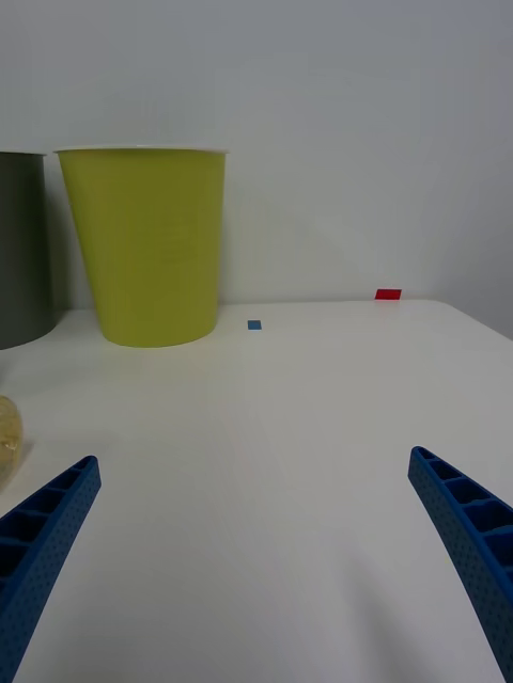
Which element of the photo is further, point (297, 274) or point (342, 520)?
point (297, 274)

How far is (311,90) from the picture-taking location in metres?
0.588

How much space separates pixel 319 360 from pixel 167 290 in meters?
0.198

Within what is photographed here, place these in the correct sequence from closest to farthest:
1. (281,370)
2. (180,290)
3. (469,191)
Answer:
(281,370) → (180,290) → (469,191)

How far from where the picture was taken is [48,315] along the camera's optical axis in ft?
1.889

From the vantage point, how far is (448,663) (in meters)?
0.189

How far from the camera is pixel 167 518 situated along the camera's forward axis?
26.8 cm

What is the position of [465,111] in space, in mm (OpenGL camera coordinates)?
(313, 344, -616)

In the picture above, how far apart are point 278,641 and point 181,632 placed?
4.7cm

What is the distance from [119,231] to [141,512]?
0.311 m

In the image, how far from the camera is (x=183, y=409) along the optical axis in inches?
15.42

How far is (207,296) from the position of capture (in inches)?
21.52

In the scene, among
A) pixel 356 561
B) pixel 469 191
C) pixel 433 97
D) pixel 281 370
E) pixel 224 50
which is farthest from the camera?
pixel 469 191

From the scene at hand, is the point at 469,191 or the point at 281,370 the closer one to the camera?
the point at 281,370

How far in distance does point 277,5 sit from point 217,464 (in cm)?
58.5

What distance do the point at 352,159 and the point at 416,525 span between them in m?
0.540

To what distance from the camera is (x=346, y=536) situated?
25.6 cm

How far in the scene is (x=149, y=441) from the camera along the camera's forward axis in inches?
13.60

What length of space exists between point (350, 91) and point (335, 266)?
0.835 feet

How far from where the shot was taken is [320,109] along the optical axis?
0.599 metres

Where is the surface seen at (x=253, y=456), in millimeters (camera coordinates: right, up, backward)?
(-1, -89, -328)

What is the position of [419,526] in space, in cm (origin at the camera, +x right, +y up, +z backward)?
(10.4, -11.7, -26.3)
